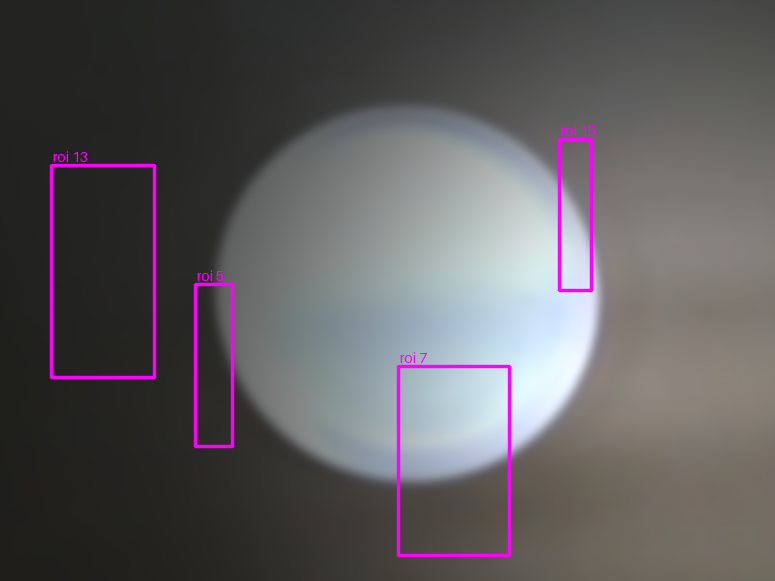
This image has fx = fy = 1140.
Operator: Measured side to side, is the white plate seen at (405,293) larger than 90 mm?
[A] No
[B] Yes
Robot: B
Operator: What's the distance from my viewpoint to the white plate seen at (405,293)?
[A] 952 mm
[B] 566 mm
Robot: B
